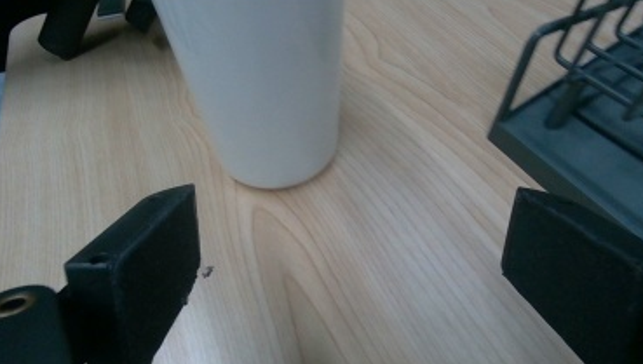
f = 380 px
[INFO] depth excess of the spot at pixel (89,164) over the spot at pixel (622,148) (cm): 3.5
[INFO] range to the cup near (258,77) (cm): 13.7
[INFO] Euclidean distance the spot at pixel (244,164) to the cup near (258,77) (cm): 5.1
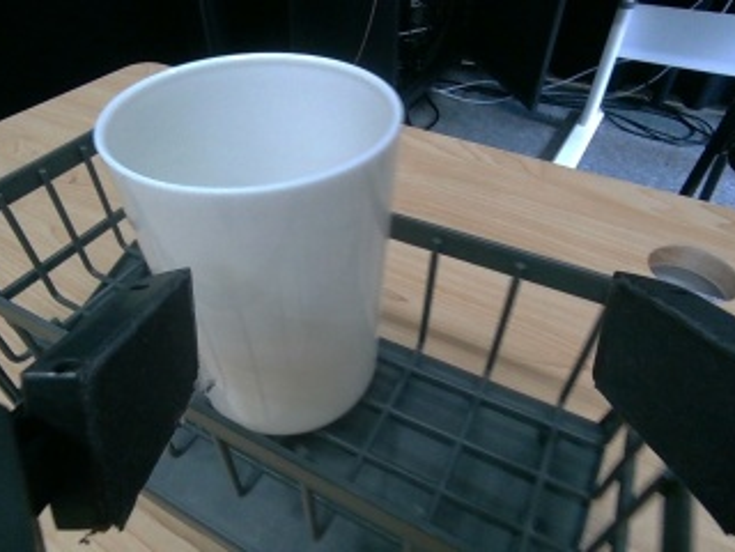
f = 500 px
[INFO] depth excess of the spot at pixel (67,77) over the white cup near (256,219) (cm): 103.2
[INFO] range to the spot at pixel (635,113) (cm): 180.6
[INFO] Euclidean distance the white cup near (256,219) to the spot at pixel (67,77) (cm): 131.6
